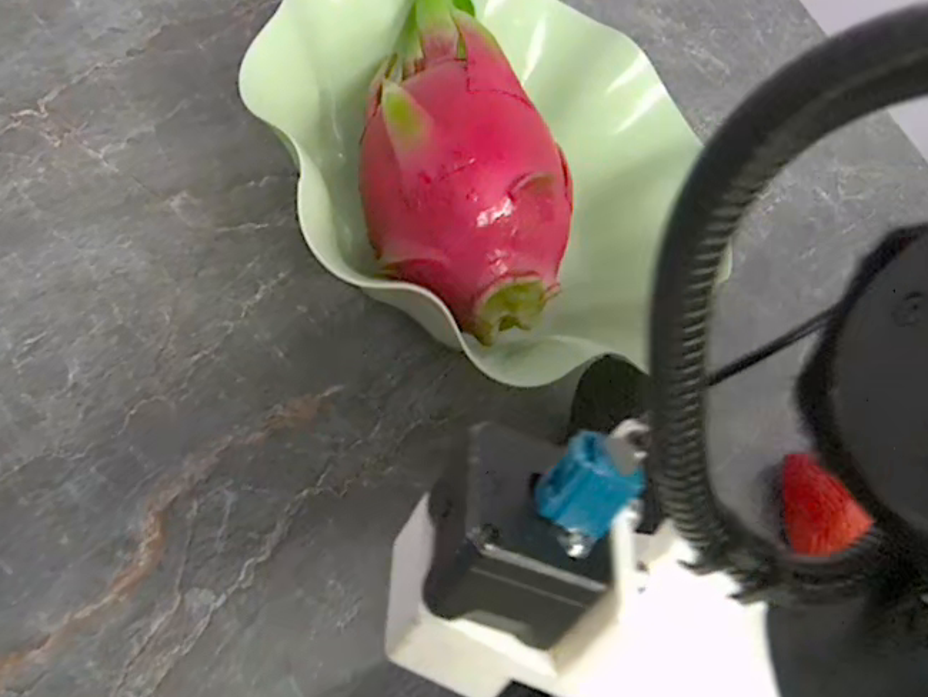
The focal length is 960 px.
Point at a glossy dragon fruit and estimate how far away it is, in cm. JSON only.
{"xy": [463, 157], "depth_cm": 36.2}
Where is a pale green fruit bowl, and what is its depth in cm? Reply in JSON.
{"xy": [624, 133], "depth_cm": 47.9}
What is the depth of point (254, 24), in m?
0.49
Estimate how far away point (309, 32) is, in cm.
42.1
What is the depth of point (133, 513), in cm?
33.6
